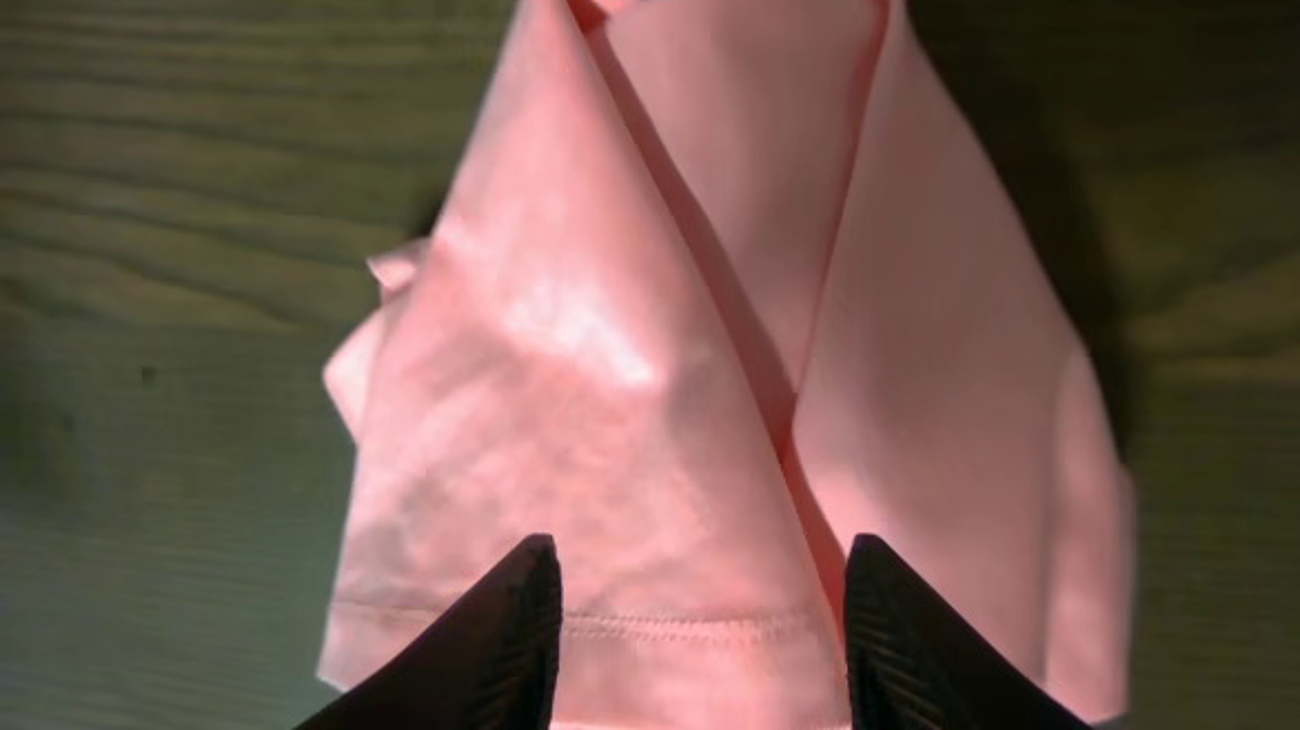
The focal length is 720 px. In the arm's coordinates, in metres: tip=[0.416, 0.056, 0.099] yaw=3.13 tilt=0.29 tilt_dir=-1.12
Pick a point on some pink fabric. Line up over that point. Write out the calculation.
Pink fabric: at (713, 360)
Going straight down, the gripper lands at: (758, 387)
Gap right in the picture ≈ -0.004 m
Gap up in the picture ≈ 0.021 m
Picture right, in the arm's axes = (cos(yaw), sin(yaw)) = (cos(3.13), sin(3.13)) = (-1.000, 0.012)
Picture up, in the arm's axes = (-sin(yaw), cos(yaw)) = (-0.012, -1.000)
Move = gap right × picture right + gap up × picture up = -0.004 × (-1.000, 0.012) + 0.021 × (-0.012, -1.000) = (0.004, -0.021) m
New position = tip + move = (0.416, 0.056) + (0.004, -0.021) = (0.420, 0.035) m
Distance to move = √(0.004² + (-0.021)²) = 0.021 m
Lined up before the move (within 0.02 m)? 0.021 ≥ 0.02, so no
